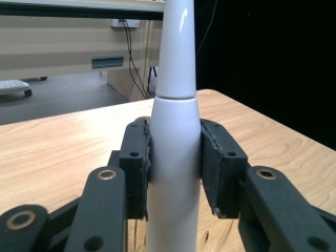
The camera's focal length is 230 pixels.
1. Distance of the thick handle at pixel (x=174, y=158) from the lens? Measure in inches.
3.7 inches
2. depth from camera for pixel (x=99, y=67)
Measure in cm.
134.5 centimetres
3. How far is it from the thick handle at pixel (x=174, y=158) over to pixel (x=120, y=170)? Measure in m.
0.029 metres
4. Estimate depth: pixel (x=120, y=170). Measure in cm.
7.1 centimetres
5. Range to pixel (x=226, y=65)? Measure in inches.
54.2 inches
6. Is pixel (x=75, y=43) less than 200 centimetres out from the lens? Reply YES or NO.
YES
